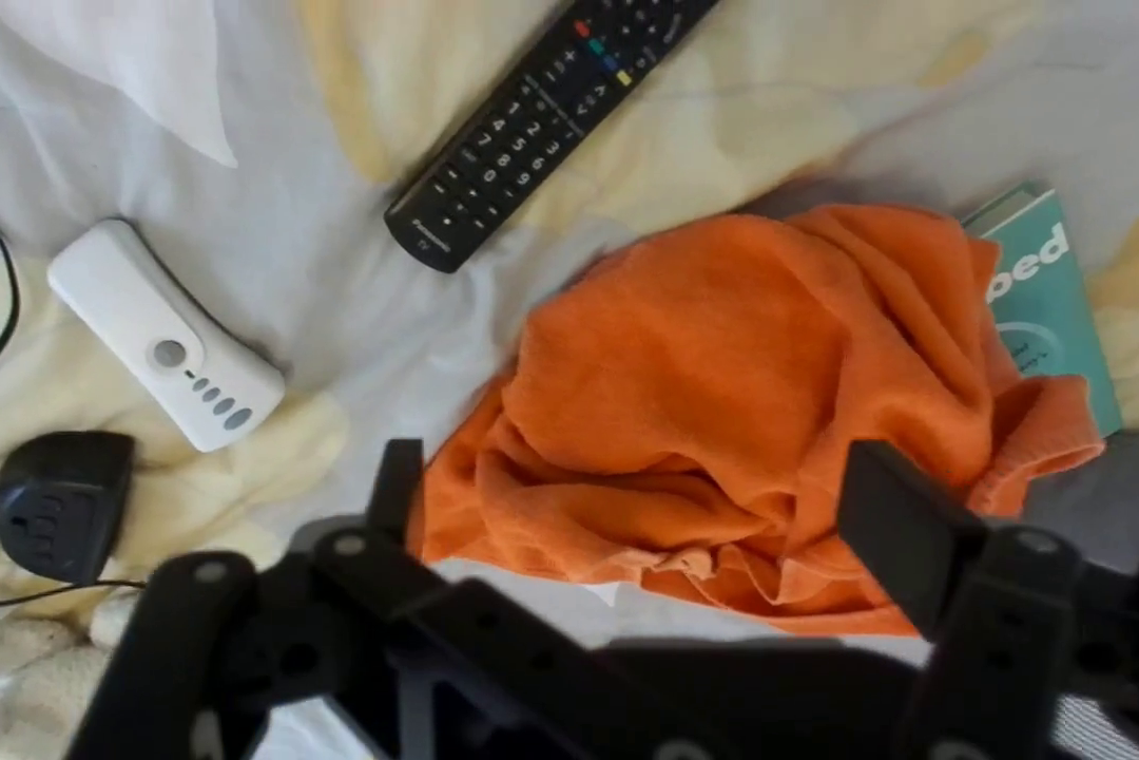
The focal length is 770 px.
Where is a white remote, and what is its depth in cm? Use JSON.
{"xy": [165, 333], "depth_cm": 39.8}
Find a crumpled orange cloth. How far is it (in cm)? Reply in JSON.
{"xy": [684, 358], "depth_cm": 41.1}
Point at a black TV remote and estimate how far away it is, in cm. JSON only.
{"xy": [537, 137], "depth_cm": 38.7}
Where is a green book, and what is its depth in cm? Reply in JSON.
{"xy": [1048, 297], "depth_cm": 50.0}
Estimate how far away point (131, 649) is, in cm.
9.2
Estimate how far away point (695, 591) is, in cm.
52.0
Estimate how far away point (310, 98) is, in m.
0.372
